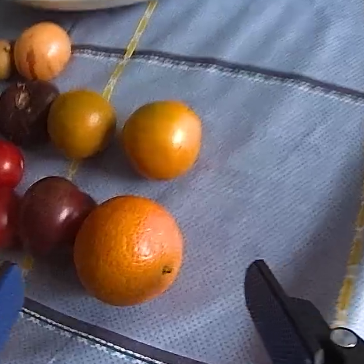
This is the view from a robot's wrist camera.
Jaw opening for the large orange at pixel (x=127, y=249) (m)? 0.044
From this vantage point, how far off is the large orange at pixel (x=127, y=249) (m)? 0.134
